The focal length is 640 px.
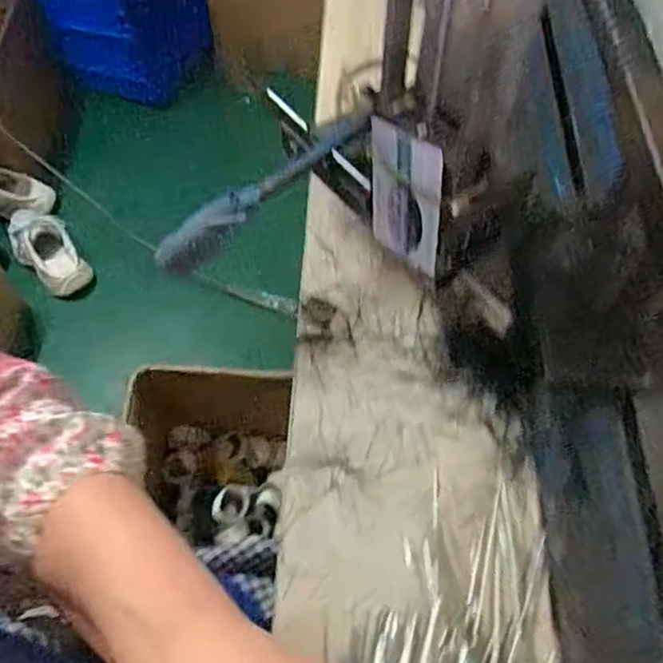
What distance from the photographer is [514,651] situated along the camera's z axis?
1.149ft

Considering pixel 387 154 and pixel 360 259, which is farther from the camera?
pixel 360 259

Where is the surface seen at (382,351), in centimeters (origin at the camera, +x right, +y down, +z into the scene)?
(3.6, 1.4, 45.3)

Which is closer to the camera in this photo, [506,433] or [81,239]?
[506,433]

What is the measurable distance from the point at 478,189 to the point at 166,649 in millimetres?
277

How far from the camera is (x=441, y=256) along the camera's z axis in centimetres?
38.1

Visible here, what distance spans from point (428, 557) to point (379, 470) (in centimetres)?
6.2

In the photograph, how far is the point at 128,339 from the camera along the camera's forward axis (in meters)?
1.32

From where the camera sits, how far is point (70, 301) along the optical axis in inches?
51.65

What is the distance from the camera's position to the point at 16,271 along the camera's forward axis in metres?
1.30

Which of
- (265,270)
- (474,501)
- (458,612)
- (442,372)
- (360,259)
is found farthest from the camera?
(265,270)

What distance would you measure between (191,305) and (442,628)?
1033 mm

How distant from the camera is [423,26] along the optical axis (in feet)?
1.08

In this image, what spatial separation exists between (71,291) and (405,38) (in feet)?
3.69

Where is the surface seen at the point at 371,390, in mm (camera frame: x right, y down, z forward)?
(27, 41, 440)

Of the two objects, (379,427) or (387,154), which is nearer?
(387,154)

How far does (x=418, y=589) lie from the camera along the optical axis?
1.213 feet

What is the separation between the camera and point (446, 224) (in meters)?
0.36

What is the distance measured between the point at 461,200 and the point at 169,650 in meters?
0.26

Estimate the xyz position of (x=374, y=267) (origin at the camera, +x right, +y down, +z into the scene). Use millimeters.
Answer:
(34, -50, 505)

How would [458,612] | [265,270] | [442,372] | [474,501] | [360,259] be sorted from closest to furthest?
[458,612] < [474,501] < [442,372] < [360,259] < [265,270]

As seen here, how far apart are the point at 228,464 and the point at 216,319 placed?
366mm

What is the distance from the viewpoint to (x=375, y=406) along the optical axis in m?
0.43
